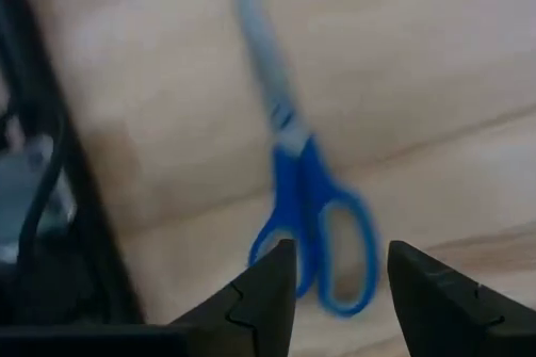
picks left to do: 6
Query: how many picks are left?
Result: 6 picks
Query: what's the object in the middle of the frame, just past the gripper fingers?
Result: blue-handled scissors
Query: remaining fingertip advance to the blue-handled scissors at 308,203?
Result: 0.079 m.
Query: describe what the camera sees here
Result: A blurry view of blue-handled scissors lying on a light wood-look surface, with black gripper fingers at the bottom and part of a dark object along the left edge.
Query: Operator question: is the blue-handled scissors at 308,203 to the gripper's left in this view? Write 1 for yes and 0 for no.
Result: 1
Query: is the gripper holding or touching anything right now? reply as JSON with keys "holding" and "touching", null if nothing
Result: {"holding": null, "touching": null}
